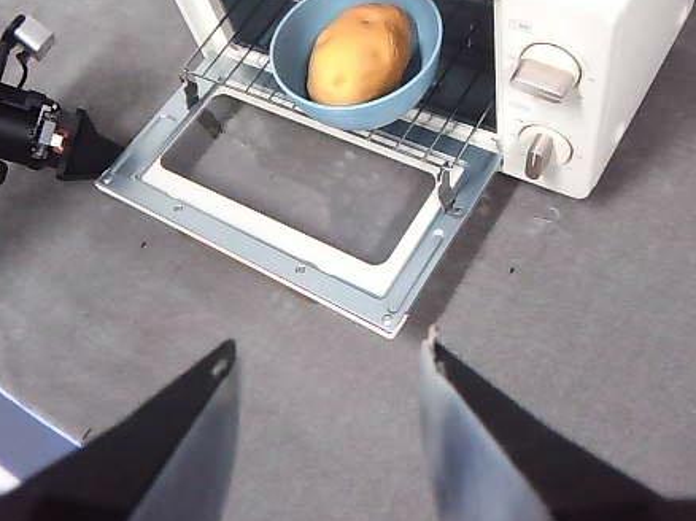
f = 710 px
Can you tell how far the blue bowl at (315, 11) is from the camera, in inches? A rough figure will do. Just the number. 21
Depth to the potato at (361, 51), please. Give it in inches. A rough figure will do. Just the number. 19
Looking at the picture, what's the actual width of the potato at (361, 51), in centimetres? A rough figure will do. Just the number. 7
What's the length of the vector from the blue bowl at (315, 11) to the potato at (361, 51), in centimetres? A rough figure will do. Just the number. 7
